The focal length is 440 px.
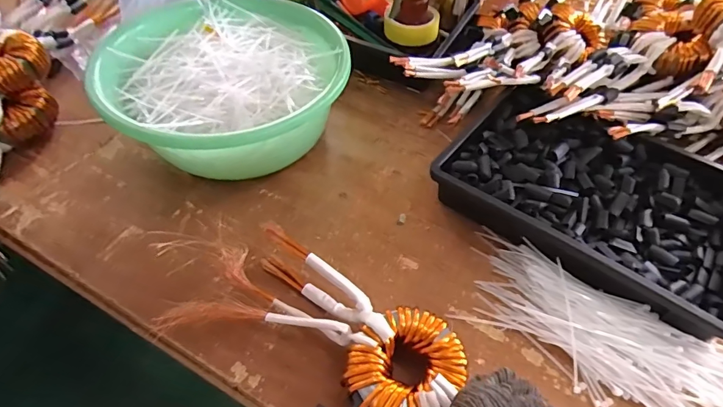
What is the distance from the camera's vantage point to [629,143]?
1.850 feet

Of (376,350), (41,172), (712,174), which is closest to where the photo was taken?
(376,350)

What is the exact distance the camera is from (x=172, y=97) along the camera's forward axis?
57.7 cm

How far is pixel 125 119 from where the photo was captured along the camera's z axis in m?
0.512

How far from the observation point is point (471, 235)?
1.804 ft

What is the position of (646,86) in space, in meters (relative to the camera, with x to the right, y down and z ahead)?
(0.422, -0.172, 0.615)

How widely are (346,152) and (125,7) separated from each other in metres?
0.353

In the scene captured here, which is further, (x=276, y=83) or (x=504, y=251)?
(x=276, y=83)

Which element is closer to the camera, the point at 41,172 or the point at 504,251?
the point at 504,251

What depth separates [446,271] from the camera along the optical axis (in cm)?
52.2

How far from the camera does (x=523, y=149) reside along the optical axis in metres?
0.571

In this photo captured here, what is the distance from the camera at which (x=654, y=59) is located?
1.926 feet

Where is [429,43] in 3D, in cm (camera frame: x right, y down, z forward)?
(12.1, -27.9, 76.7)

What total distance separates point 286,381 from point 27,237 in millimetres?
355

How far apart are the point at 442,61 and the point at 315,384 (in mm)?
493

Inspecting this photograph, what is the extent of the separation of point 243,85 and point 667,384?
58.5 centimetres

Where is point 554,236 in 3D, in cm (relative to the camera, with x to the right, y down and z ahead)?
(21.9, 3.7, 47.3)

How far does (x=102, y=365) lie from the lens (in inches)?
54.41

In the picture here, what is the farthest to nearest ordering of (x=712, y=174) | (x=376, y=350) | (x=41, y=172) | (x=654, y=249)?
1. (x=41, y=172)
2. (x=712, y=174)
3. (x=654, y=249)
4. (x=376, y=350)

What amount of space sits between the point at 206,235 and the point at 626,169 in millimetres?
550

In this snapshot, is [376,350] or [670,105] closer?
[376,350]

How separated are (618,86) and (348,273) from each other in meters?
0.467

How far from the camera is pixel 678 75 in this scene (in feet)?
1.935
